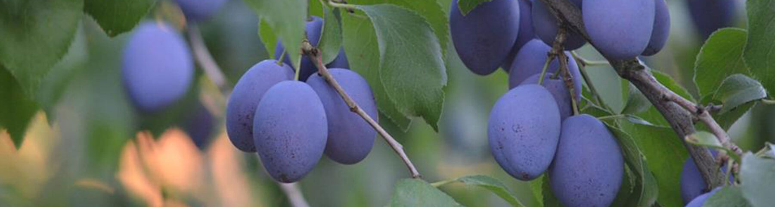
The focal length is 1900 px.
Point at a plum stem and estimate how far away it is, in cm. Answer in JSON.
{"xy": [356, 108], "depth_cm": 79.3}
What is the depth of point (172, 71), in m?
1.155
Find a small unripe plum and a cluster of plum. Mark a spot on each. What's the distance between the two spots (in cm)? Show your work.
Small unripe plum: pixel (290, 130), depth ≈ 77.9 cm
Cluster of plum: pixel (299, 114), depth ≈ 77.9 cm
Offset in the image plane ≈ 0.7 cm
Depth offset = 77.9 − 77.9 = 0.0 cm
Straight-line distance = √(offset in the image plane² + depth offset²) = √(0.7² + 0.0²) = 0.7 cm
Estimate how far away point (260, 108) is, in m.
0.784
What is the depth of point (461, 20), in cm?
85.8
